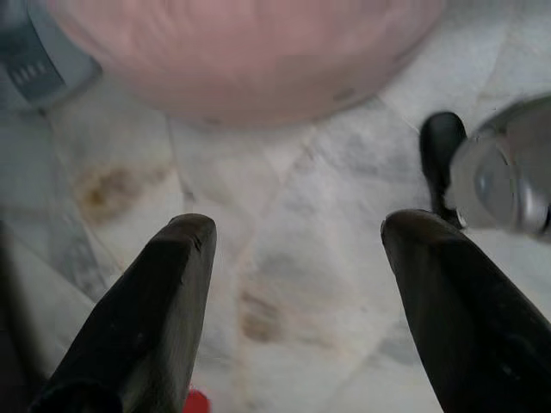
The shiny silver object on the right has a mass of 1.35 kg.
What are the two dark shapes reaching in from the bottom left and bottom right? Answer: They look like the fingers of the gripper.
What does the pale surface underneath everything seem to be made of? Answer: It seems to be made of marble or a marble-like stone.
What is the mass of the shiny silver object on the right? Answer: Its mass is 1.35 kg.
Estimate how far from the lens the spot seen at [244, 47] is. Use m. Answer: 0.352 m.
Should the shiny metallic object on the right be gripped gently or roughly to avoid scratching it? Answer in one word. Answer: Gently
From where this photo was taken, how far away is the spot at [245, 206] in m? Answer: 0.660 m.
